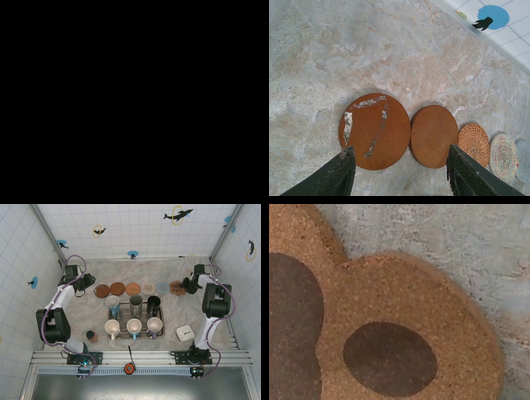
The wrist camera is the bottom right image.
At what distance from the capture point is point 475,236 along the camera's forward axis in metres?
0.090

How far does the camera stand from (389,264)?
9.4cm

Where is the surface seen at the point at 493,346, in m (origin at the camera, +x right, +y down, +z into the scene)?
(0.021, 0.010, 0.090)

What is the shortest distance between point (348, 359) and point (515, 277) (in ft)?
0.154

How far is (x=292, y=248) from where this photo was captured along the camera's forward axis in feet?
0.339

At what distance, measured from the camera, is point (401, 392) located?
3.96 inches

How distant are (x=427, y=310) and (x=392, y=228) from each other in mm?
22

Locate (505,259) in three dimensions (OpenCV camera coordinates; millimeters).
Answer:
(24, -10, 89)

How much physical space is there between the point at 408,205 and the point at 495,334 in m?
0.037

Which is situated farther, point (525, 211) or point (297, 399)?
point (297, 399)

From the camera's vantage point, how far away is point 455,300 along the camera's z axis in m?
0.089

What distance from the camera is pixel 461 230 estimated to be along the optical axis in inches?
3.59

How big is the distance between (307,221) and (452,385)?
0.178ft

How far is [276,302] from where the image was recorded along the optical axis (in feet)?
0.358

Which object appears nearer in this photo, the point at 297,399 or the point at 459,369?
the point at 459,369

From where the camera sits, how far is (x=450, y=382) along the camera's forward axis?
0.095m

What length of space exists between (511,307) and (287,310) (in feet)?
0.194

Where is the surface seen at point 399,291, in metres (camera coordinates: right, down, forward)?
(0.000, -0.002, 0.094)

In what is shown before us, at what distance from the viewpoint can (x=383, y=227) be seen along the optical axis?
0.098 m

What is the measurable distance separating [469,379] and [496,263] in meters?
0.027

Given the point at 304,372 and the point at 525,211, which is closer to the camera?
the point at 525,211
